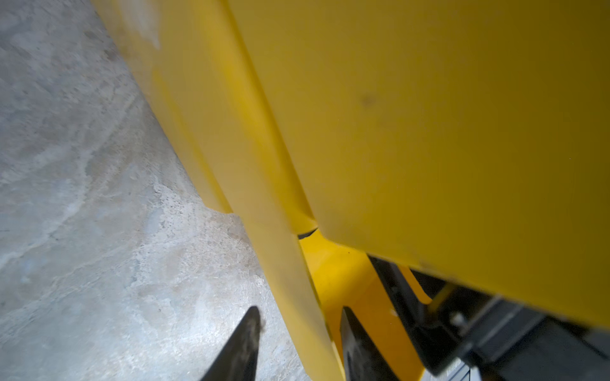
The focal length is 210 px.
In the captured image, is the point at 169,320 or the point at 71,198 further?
the point at 169,320

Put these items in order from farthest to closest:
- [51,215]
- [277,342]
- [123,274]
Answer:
[277,342] > [123,274] > [51,215]

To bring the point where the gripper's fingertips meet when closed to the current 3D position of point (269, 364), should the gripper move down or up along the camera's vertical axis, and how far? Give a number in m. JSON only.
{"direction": "down", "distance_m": 0.119}

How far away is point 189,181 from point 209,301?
10.2 centimetres

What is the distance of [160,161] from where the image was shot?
6.61 inches

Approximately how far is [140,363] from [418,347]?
0.20m

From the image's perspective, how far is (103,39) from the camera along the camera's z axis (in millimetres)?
147

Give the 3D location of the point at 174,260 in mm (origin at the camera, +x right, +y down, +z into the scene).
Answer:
(-104, 51, 175)

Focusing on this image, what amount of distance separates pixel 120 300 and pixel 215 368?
0.15 metres

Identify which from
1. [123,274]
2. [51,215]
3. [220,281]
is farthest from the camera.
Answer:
[220,281]

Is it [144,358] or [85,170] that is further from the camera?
[144,358]

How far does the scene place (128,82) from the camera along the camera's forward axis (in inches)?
6.11

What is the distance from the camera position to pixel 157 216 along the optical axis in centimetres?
16.8

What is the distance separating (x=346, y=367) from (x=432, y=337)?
0.136 feet

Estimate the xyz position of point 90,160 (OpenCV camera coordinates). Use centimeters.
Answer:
(-14.4, -2.1, 14.5)

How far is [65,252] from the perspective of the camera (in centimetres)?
14.0

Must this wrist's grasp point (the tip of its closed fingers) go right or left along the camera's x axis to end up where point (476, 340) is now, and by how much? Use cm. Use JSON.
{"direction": "right", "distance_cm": 6.8}

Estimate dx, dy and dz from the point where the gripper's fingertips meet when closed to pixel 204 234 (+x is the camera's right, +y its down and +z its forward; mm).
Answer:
(-85, -17, 92)

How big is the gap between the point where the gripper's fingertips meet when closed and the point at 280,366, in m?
0.19

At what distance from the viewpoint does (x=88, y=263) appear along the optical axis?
146 millimetres

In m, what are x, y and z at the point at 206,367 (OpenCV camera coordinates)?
(-0.085, 0.146, 0.190)

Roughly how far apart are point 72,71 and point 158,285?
152mm

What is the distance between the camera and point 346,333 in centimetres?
8.2

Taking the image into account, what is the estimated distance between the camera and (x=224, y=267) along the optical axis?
19.8 centimetres

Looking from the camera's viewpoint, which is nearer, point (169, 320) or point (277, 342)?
point (169, 320)

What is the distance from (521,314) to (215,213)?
195 mm

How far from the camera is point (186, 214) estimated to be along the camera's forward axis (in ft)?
0.59
